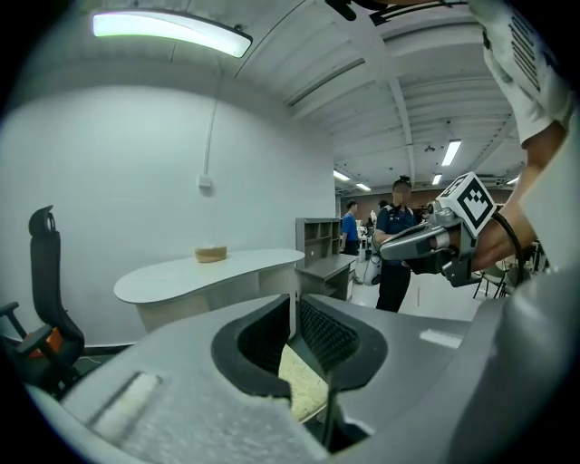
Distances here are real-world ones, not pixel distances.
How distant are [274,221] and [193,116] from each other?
1.229 m

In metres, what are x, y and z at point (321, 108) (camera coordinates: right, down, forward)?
(0.426, -1.711, 1.525)

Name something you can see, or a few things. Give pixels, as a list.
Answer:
- stool (304, 385)

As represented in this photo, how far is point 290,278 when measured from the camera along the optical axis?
946mm

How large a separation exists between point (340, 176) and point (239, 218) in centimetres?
299.0

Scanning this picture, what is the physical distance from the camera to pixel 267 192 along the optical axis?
1.337 metres

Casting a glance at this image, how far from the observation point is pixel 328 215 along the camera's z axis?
82.98 inches

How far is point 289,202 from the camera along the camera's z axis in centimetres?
154.2

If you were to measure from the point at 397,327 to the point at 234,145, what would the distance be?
1.411 m

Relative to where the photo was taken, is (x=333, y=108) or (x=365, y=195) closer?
(x=333, y=108)

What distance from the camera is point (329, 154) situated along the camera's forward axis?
208.8 cm

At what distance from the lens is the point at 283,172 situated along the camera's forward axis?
1.454 m

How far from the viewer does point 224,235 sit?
1071 mm

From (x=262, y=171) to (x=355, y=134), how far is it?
2020 mm

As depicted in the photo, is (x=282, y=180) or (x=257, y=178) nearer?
(x=257, y=178)

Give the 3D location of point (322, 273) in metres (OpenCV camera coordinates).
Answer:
(0.341, 0.481, 1.432)

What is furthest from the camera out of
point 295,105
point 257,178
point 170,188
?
point 295,105

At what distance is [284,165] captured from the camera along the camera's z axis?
145.9 cm
